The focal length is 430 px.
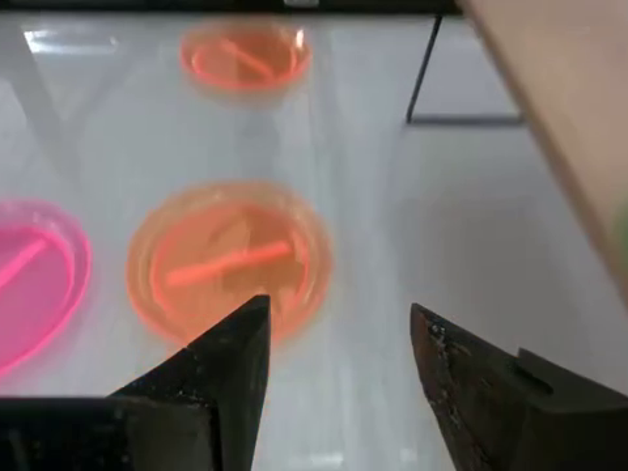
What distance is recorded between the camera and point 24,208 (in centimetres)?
34.9

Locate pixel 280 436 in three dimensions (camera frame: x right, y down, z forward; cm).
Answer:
(-2.1, 12.6, 26.2)

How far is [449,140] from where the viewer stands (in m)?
0.44

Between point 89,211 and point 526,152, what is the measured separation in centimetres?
42.2

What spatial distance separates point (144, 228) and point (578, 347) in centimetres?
34.7

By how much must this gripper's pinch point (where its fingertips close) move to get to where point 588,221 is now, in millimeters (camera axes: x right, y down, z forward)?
(120, -25, 89)

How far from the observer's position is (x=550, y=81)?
25.1 cm

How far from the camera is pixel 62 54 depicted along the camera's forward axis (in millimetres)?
487

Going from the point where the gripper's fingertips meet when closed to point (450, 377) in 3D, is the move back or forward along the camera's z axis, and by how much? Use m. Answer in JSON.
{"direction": "back", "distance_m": 0.026}

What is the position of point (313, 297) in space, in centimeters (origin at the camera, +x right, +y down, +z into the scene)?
(-0.1, 4.7, 32.2)

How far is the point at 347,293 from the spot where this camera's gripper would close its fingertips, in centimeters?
21.9

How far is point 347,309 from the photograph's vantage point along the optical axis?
319 mm

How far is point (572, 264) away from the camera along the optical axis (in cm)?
35.9

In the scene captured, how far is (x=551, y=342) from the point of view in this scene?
12.43 inches

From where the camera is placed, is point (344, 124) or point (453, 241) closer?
point (453, 241)

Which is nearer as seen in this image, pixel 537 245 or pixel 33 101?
pixel 537 245

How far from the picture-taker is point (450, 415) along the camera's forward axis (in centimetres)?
8.4

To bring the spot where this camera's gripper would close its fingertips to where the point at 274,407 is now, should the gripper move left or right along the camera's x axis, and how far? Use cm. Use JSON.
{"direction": "left", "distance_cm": 3.1}

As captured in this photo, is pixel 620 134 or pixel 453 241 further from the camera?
pixel 453 241

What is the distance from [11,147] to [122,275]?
19.8 cm

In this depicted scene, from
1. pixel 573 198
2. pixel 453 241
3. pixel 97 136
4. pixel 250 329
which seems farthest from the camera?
pixel 97 136

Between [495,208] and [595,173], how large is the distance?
18.5cm

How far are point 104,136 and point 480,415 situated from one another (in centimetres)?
43.1

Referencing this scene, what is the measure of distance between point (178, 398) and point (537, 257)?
1.199 ft

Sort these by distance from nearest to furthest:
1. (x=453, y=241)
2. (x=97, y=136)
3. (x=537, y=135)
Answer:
(x=537, y=135) → (x=453, y=241) → (x=97, y=136)

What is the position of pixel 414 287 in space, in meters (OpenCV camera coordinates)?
(0.078, 0.040, 0.335)

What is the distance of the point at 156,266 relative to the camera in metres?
0.33
